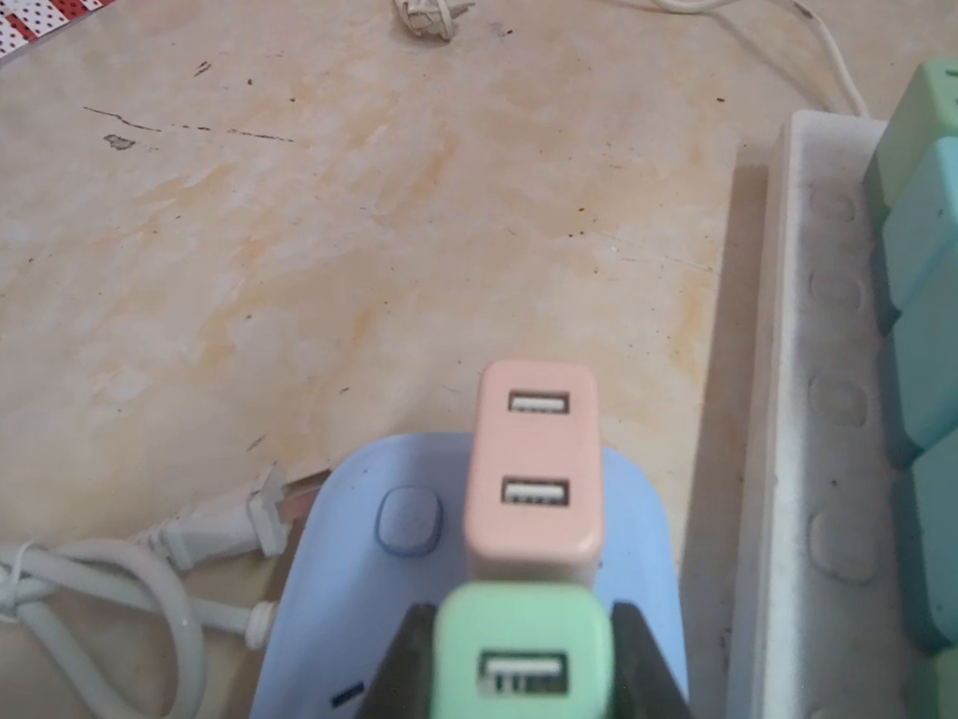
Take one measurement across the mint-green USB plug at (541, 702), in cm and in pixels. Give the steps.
Physical size ≈ 2.4 cm
Edge pixels: (431, 702), (612, 702)
Size in pixels = 612 - 431 = 181 px
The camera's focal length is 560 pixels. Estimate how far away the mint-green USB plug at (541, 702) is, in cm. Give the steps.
Depth = focal length · physical size / size in pixels = 560 · 2.4 / 181 = 7.4 cm
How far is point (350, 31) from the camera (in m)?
0.380
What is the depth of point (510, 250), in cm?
24.9
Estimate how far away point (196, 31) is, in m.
0.391
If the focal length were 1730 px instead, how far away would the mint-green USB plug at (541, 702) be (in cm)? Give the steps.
Depth = focal length · physical size / size in pixels = 1730 · 2.4 / 181 = 22.9 cm
